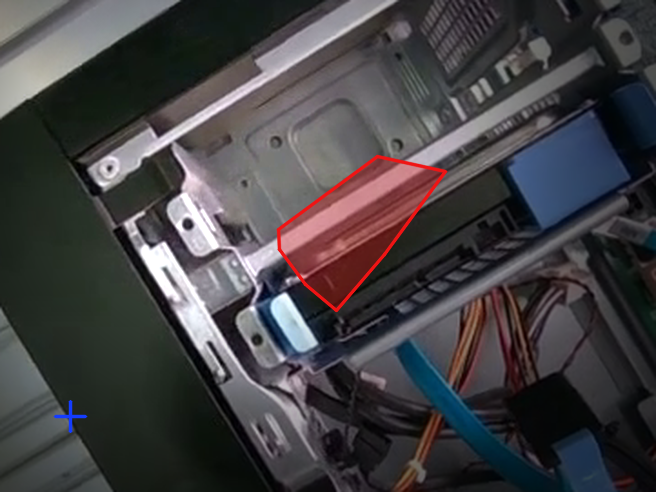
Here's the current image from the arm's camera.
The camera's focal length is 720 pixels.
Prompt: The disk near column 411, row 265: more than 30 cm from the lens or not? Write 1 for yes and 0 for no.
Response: 0

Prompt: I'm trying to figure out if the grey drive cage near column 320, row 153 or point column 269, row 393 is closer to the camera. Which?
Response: Point column 269, row 393 is the nearer one.

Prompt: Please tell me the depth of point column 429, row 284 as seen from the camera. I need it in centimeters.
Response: The camera is 20.1 cm from point column 429, row 284.

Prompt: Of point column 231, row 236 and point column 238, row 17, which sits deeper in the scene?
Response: The farther one is point column 231, row 236.

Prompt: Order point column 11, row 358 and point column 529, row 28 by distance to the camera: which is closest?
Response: Point column 529, row 28 is nearer.

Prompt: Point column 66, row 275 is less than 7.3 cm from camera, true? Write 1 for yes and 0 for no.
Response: 0

